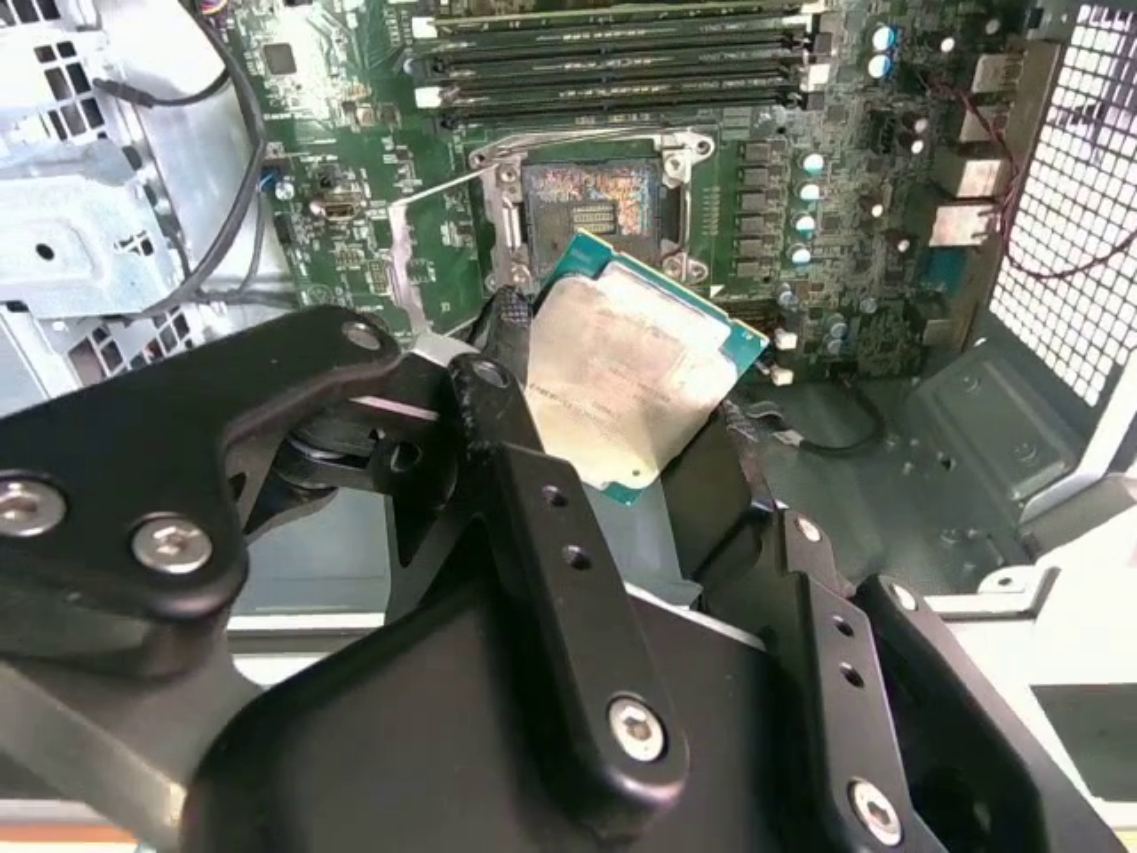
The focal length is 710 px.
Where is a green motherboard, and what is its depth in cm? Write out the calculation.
Location: (787, 155)
Endpoints: (270, 189), (997, 189)
Apparent size = 997 − 270 = 727 px
Actual size ≈ 29.8 cm
Depth = focal length × actual size / apparent size = 710 × 29.8 / 727 = 29.1 cm
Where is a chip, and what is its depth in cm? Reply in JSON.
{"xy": [278, 54], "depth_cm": 27.6}
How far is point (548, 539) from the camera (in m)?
0.079
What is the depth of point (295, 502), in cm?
9.8
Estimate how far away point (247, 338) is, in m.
0.089
